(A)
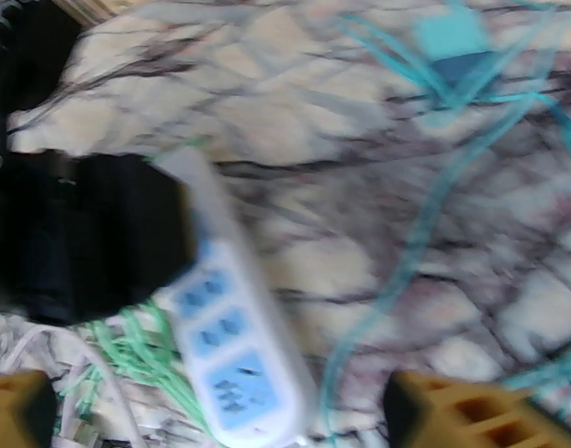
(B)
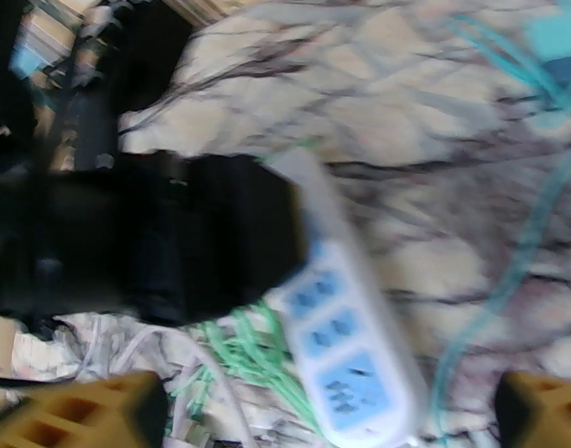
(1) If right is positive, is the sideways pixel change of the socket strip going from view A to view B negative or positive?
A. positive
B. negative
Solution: A.
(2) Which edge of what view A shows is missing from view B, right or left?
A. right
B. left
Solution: A.
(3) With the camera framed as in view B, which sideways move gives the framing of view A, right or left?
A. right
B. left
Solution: A.
